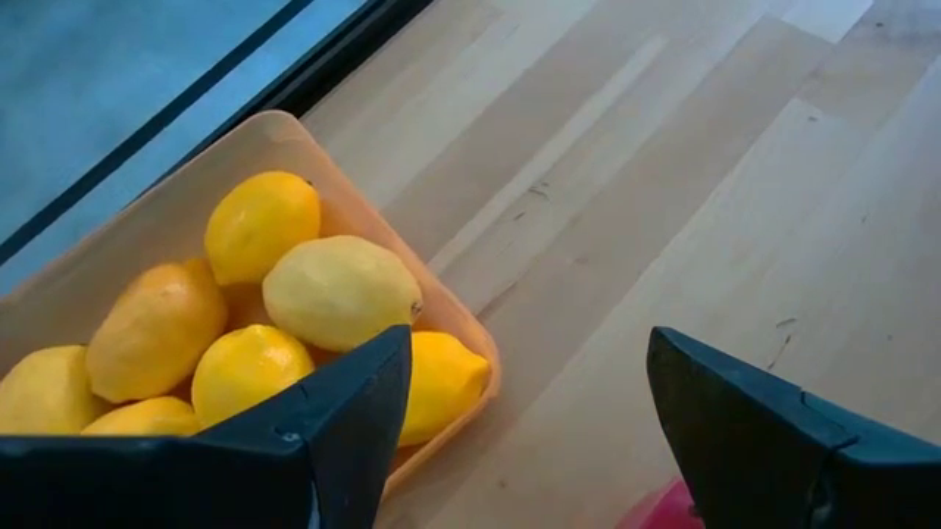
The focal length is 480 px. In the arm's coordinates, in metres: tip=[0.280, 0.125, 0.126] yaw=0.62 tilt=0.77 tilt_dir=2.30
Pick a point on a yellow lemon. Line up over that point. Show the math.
Yellow lemon: pixel (449, 369)
Spot straight below the gripper: (527, 421)
Error right in the picture ~ -0.033 m
Error up in the picture ~ 0.017 m
Picture right, in the arm's axes = (cos(yaw), sin(yaw)) = (cos(0.62), sin(0.62)) = (0.814, 0.581)
Picture up, in the arm's axes = (-sin(yaw), cos(yaw)) = (-0.581, 0.814)
Move = error right * picture right + error up * picture up = -0.033 * (0.814, 0.581) + 0.017 * (-0.581, 0.814) = (-0.037, -0.005) m
New position = tip + move = (0.280, 0.125) + (-0.037, -0.005) = (0.243, 0.120) m
Distance to move = sqrt((-0.037)**2 + (-0.005)**2) = 0.037 m
Already lined up (within 0.02 m)? 0.037 >= 0.02, so no
